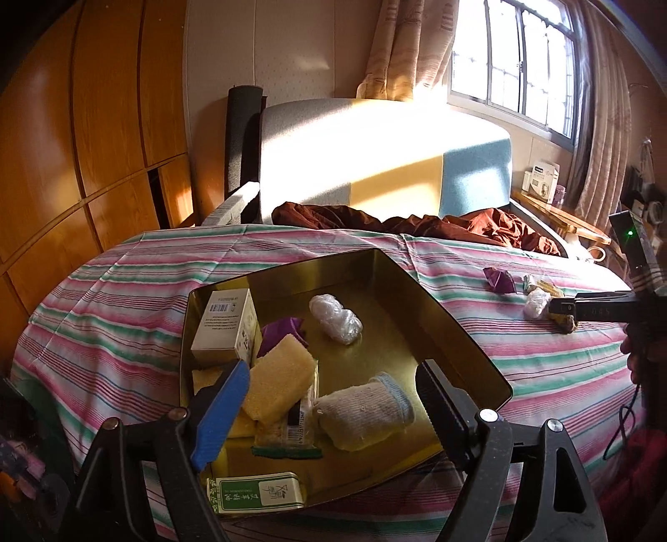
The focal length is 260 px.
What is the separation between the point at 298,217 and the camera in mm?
586

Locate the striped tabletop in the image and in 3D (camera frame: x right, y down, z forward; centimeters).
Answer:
(125, 317), at (-34.8, 4.4, 32.7)

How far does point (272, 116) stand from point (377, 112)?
1.420 ft

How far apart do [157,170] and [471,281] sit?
4.091ft

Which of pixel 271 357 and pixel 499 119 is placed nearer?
pixel 271 357

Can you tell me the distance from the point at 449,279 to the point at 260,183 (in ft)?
2.882

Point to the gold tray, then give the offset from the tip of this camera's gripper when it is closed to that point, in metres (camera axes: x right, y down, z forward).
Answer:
(455, 329), offset (0.133, 0.007, 0.122)

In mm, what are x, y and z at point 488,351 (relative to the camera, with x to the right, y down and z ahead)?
(200, 76, 277)

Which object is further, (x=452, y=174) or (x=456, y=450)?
(x=452, y=174)

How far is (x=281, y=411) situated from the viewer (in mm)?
177

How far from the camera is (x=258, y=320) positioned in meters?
0.329

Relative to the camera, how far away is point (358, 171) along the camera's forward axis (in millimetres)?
932

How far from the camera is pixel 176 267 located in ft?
1.462

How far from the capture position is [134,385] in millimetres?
231

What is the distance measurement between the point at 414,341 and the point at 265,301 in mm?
209

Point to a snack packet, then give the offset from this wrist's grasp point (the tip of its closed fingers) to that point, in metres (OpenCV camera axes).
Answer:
(288, 434), offset (-0.036, 0.083, 0.055)

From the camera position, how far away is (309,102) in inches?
33.12

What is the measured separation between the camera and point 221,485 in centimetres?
13.8

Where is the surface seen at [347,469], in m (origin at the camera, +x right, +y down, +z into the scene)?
(0.014, 0.154, 0.182)

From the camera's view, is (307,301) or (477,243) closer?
(307,301)
